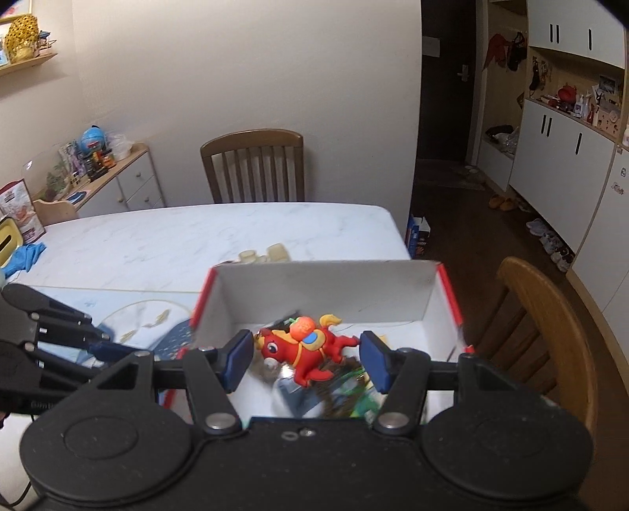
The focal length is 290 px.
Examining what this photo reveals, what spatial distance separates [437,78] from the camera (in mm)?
2193

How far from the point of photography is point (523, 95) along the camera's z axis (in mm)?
1555

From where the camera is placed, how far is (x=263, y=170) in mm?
1274

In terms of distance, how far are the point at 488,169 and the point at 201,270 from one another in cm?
287.7

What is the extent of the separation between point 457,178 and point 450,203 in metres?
0.518

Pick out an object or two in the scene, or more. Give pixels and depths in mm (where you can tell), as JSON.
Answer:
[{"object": "open box", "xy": [326, 291], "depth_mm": 369}, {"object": "marble table", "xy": [157, 236], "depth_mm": 617}, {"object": "blue cloth", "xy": [24, 255]}, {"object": "red toy horse keychain", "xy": [303, 352], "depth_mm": 137}]

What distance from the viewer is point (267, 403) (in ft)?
1.053

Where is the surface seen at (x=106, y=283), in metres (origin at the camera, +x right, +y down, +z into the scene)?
(-0.421, 0.032, 0.504)

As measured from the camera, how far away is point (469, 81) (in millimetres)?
2164

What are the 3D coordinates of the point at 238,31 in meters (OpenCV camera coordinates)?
(-0.289, -0.980, 0.888)

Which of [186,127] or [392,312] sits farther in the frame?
[186,127]

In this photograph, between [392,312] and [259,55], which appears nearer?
[392,312]

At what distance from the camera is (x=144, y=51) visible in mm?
895

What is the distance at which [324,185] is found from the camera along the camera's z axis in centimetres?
137.4

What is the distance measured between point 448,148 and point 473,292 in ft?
6.370

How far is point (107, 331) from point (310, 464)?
510 mm

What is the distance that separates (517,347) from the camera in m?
0.462

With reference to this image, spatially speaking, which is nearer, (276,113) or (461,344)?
(461,344)
